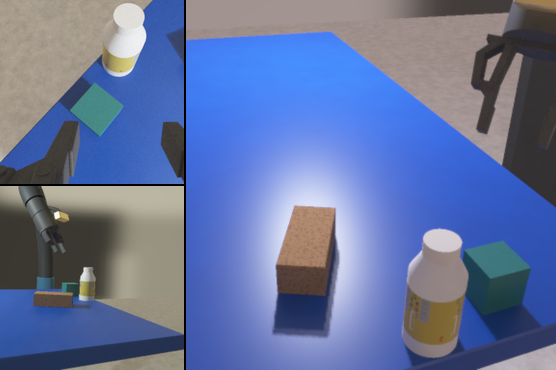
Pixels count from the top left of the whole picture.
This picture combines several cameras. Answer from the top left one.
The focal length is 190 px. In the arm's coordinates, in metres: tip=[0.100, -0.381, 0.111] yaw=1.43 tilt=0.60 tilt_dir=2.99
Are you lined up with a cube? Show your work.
Cube: pixel (96, 109)
Going straight down, the gripper lands at: (107, 139)
Gap right in the image: about -0.015 m
Gap up in the image: about 0.031 m
Image right, in the arm's axes = (cos(yaw), sin(yaw)) = (cos(1.43), sin(1.43)) = (0.140, 0.990)
Image up, in the arm's axes = (-sin(yaw), cos(yaw)) = (-0.990, 0.140)
Move = gap right * image right + gap up * image up = -0.015 * (0.140, 0.990) + 0.031 * (-0.990, 0.140) = (-0.033, -0.011) m
Target = tip + move = (0.100, -0.381) + (-0.033, -0.011) = (0.067, -0.392) m
Distance to move = sqrt((-0.033)^2 + (-0.011)^2) = 0.035 m
Lined up (within 0.02 m)? 0.035 >= 0.02, so no
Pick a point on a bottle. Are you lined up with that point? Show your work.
Bottle: pixel (123, 39)
Going straight down, the gripper lands at: (107, 139)
Gap right in the image: about 0.011 m
Gap up in the image: about 0.098 m
Image right, in the arm's axes = (cos(yaw), sin(yaw)) = (cos(1.43), sin(1.43)) = (0.140, 0.990)
Image up, in the arm's axes = (-sin(yaw), cos(yaw)) = (-0.990, 0.140)
Move = gap right * image right + gap up * image up = 0.011 * (0.140, 0.990) + 0.098 * (-0.990, 0.140) = (-0.095, 0.025) m
Target = tip + move = (0.100, -0.381) + (-0.095, 0.025) = (0.005, -0.356) m
Distance to move = sqrt((-0.095)^2 + 0.025^2) = 0.098 m
Lined up (within 0.02 m)? 0.098 >= 0.02, so no
